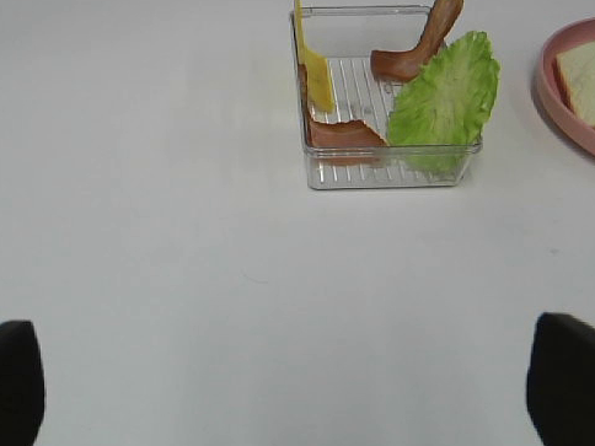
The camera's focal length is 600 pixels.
How far does the point at (437,439) lie from the point of view of this shot?
35.8 centimetres

I'd like to know which is nearer the camera: the point at (154,184) or the point at (59,430).
the point at (59,430)

Now find how far the point at (589,272) is from the point at (154,184).
32.7 centimetres

Less than 70 centimetres between the lens and the point at (86,145)?
yes

Need depth of the point at (406,46) from the camera.
58.6 centimetres

How far is the point at (589,272) from where the picture was taken?
43.9 centimetres

